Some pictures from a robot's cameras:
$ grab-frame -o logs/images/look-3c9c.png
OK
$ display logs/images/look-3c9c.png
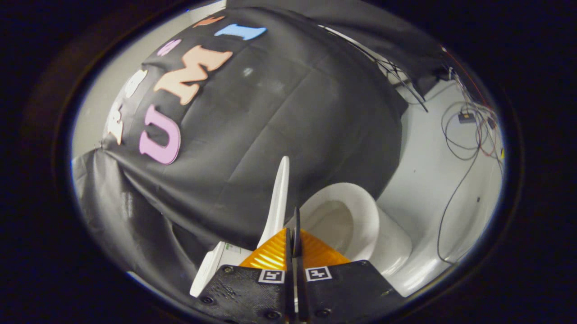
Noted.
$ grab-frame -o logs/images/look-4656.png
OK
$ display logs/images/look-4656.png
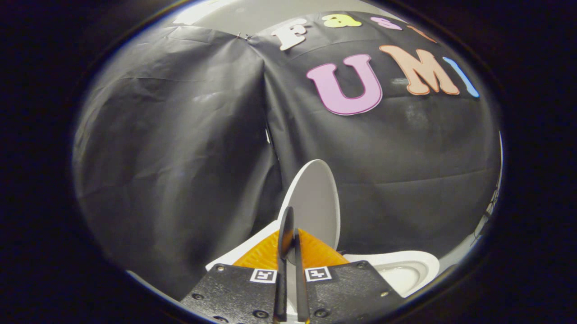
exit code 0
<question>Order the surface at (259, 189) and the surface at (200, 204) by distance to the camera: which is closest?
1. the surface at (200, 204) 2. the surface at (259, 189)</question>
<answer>1</answer>
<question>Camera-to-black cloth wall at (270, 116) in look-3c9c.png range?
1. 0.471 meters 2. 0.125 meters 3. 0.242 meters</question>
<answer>1</answer>
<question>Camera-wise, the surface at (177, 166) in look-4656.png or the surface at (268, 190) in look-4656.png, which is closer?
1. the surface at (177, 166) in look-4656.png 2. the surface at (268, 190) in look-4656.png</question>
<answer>1</answer>
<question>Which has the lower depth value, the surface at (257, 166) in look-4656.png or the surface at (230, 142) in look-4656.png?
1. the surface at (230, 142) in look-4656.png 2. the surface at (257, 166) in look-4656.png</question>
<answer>1</answer>
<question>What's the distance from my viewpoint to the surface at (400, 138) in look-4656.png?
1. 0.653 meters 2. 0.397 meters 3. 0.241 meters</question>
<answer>2</answer>
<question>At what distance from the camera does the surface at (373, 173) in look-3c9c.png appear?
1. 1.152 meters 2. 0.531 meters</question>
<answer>2</answer>
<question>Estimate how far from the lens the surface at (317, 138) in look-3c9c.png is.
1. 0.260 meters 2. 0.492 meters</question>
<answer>2</answer>
